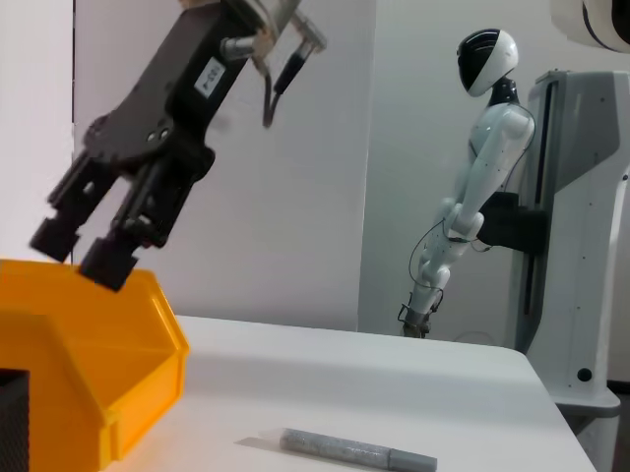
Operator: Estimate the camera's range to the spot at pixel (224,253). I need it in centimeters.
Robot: 81.4 centimeters
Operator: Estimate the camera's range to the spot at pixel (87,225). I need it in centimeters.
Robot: 83.3 centimeters
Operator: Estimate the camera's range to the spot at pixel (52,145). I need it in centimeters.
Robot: 77.7 centimeters
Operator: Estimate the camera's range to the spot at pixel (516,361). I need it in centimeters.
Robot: 66.0 centimeters
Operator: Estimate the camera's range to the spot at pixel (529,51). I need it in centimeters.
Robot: 221.2 centimeters
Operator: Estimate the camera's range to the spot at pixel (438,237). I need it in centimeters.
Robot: 186.6 centimeters
